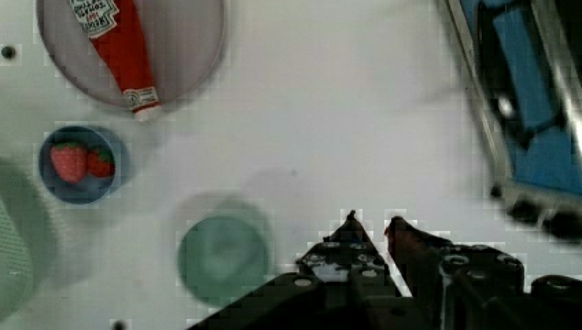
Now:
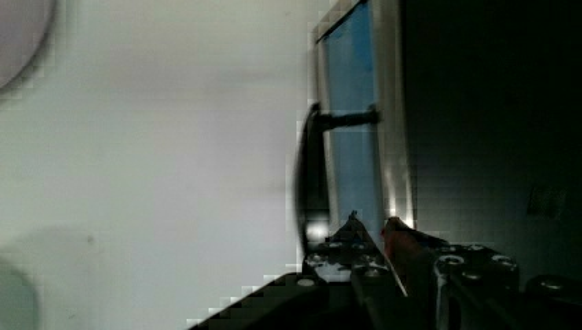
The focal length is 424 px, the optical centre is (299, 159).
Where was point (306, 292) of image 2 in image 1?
on the gripper
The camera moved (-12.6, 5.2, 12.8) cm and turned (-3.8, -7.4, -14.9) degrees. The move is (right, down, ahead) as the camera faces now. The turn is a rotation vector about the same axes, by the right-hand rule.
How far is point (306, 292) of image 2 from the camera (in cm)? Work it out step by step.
In image 1: it moves with the camera, so can't triangulate
Estimated depth ≈ 10.1 cm
